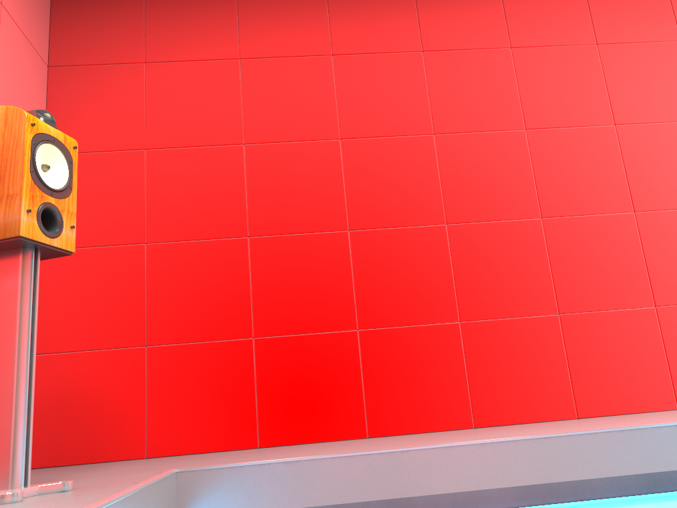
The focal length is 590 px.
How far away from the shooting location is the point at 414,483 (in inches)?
76.0

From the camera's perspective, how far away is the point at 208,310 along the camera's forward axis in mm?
2830

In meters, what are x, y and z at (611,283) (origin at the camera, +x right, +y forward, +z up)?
(1.38, 2.99, -0.15)

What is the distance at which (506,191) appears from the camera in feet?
10.1

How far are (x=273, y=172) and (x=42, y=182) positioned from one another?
150 centimetres

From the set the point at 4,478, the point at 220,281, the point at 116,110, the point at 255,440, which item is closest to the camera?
the point at 4,478

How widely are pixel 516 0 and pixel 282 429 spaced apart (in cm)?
267

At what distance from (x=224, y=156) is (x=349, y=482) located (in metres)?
1.78

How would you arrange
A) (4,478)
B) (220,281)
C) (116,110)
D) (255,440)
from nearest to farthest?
(4,478)
(255,440)
(220,281)
(116,110)

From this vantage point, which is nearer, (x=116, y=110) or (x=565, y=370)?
(x=565, y=370)

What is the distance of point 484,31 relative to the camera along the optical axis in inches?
131

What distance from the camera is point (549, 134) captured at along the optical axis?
10.4 feet

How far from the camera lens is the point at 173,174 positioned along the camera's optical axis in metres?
2.99

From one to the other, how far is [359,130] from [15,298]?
198 centimetres

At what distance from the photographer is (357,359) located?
9.23ft

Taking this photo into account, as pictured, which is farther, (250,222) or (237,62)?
(237,62)

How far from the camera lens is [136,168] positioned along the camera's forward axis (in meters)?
2.99

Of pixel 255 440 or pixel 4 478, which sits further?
pixel 255 440

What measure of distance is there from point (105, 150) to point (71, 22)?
78 cm

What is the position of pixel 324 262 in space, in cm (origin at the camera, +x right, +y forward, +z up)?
(-7, 292, -4)

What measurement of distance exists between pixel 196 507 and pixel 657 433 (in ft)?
5.09

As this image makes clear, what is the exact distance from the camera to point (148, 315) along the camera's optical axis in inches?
110

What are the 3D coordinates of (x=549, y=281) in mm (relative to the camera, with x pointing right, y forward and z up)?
(1057, 2968, -139)
